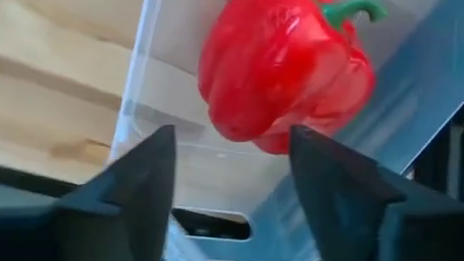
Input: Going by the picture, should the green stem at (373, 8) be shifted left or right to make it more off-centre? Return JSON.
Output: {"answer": "right"}
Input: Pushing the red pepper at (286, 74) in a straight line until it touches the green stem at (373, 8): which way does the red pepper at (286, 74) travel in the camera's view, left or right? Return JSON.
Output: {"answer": "right"}
